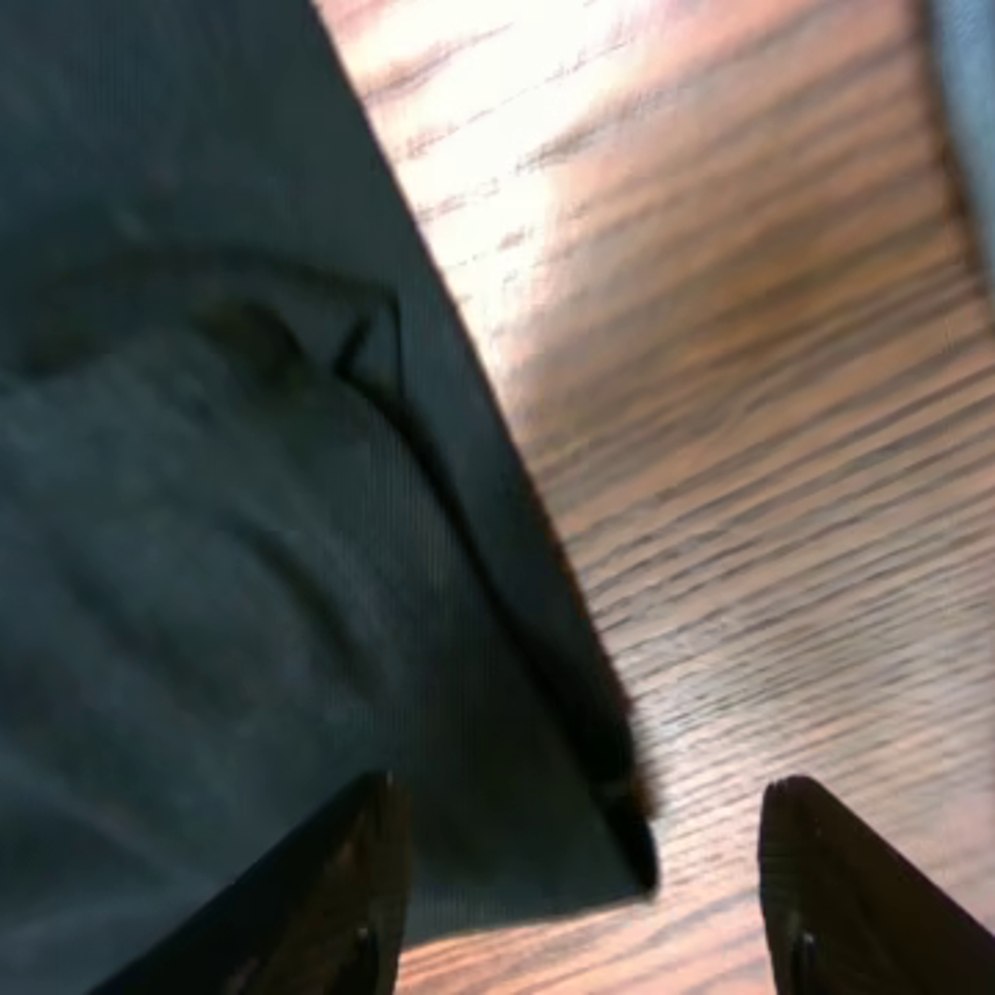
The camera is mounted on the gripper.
Say how far the tool tip is from the cloth at pixel (136, 581). (in cm)
10.4
